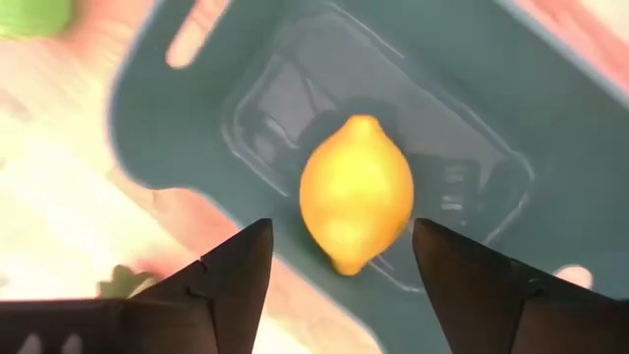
Seen from the camera, does reaching the yellow lemon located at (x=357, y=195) from its left put the hand between the teal tupperware and the yellow lemon?
=> no
Camera's view: is rightward or leftward the way to push the teal tupperware so it ends up touching the yellow lemon?
=> leftward
